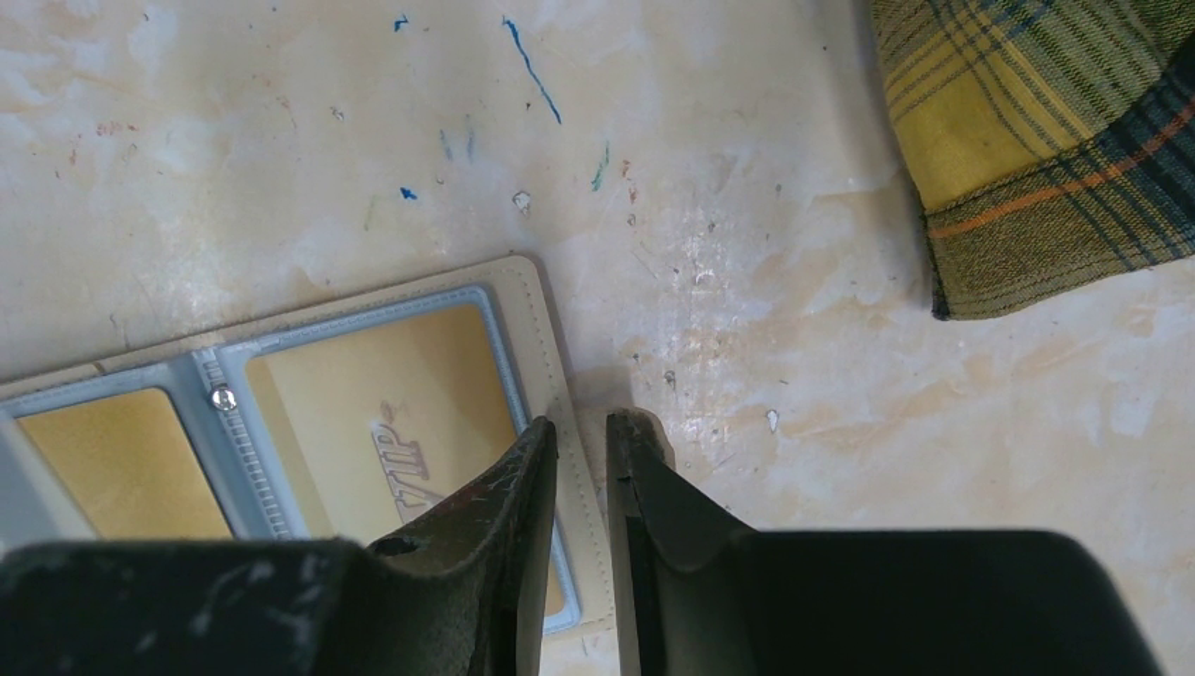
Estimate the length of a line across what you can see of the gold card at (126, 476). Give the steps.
Physical size ≈ 2.9 cm
Edge pixels: (75, 500), (190, 447)
Size in the image = √((190 − 75)² + (500 − 447)²) = 127 px
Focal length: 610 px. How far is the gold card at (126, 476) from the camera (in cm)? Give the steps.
Distance from the camera = focal length × physical size ÷ size in the image = 610 × 2.9 ÷ 127 = 13.9 cm
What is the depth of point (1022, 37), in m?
0.10
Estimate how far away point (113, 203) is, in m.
0.13
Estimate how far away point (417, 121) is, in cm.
13.4
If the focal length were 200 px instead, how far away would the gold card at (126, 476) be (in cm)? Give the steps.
Distance from the camera = focal length × physical size ÷ size in the image = 200 × 2.9 ÷ 127 = 4.6 cm
